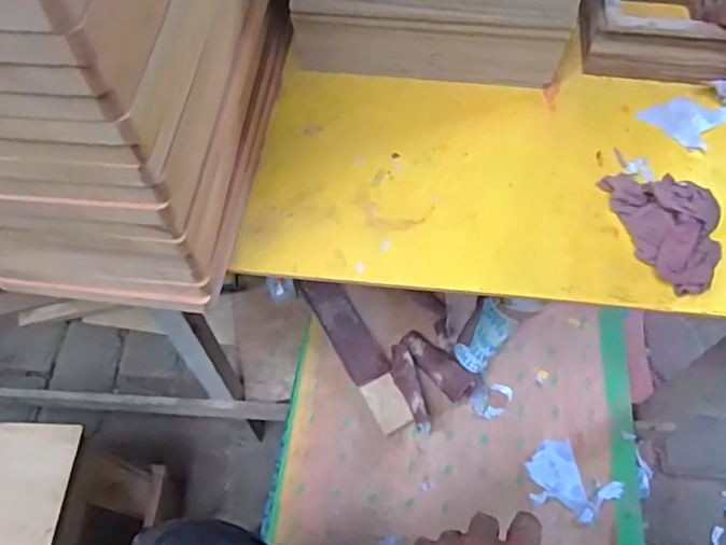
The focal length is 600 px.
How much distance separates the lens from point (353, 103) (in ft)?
1.580

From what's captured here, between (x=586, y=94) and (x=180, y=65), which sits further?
(x=586, y=94)

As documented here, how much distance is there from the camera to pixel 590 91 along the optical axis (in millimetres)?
485

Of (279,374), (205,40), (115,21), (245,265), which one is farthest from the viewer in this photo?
(279,374)

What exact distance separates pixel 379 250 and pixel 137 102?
0.208 meters

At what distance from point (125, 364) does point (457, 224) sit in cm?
73.8

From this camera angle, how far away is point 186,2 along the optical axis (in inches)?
11.52

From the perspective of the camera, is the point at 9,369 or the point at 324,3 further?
the point at 9,369

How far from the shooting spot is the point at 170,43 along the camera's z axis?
0.276 m

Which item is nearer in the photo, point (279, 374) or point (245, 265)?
point (245, 265)

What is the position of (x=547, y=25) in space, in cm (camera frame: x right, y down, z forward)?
(13.3, -17.8, 43.3)

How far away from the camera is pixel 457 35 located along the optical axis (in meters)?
0.458

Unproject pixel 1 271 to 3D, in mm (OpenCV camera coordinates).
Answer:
(-235, 0, 392)

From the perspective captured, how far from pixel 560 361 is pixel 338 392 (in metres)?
0.277

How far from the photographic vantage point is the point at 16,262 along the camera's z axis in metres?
0.382

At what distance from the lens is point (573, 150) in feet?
1.486

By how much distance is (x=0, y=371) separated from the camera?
987 mm

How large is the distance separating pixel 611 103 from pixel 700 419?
64.6 centimetres

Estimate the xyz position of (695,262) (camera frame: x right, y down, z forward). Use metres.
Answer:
(0.210, -0.006, 0.381)

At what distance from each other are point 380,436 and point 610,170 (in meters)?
0.401

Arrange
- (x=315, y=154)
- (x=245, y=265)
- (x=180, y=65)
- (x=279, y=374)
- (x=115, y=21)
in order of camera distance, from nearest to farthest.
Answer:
1. (x=115, y=21)
2. (x=180, y=65)
3. (x=245, y=265)
4. (x=315, y=154)
5. (x=279, y=374)

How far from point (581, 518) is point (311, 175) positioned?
485mm

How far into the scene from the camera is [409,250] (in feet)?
1.368
